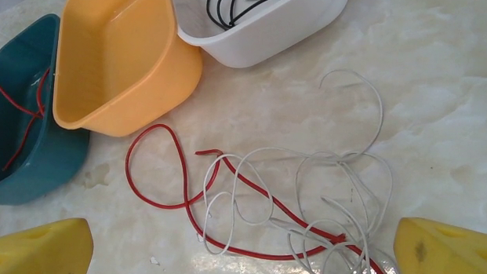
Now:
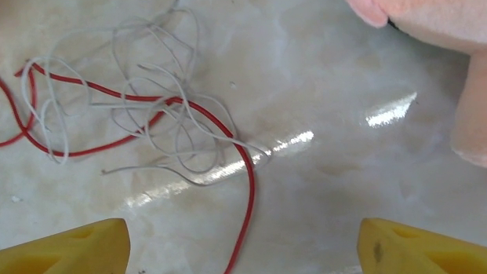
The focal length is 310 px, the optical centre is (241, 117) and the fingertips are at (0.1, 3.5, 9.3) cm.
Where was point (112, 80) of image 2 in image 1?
[283, 193]
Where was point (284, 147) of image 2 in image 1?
out of view
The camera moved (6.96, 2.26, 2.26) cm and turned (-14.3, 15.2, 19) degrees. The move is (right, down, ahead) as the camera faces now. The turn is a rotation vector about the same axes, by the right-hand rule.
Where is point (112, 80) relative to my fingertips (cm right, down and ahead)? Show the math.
Same point in image 1: (283, 193)
Lens distortion: small
With the camera's turn undone = (283, 193) rotated by (14.3, -15.2, -19) degrees = (211, 111)
Disparity in x = 211 - 112 = 99 px
Pixels from centre = 211 - 241 = -30 px
Depth = (focal length · move right - pixels from centre · move ahead) / disparity = (310 · 6.96 - (-30) · 2.26) / 99 = (2157.6 - (-67.8)) / 99 = 2225.4 / 99 = 22.5 cm
Right of the camera = (x - centre x) · depth / focal length = (112 - 241) · 22.5 / 310 = -9.4 cm
Down from the camera = (y - centre y) · depth / focal length = (80 - 117) · 22.5 / 310 = -2.7 cm
From the fingertips = (right, down, depth) - fingertips = (-9.4, -2.7, 22.5) - (0.1, 3.5, 9.3) = (-9.5, -6.2, 13.2) cm
Between the fingers? no
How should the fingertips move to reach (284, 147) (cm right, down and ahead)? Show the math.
Same point in image 1: out of view, so can't triangulate
Depth by eye ≈ 18.6 cm
Right of the camera = (x - centre x) · depth / focal length = (284 - 241) · 18.6 / 310 = 2.6 cm
Down from the camera = (y - centre y) · depth / focal length = (147 - 117) · 18.6 / 310 = 1.8 cm
From the fingertips = (right, down, depth) - fingertips = (2.6, 1.8, 18.6) - (0.1, 3.5, 9.3) = (2.5, -1.7, 9.3) cm
Between the fingers? no
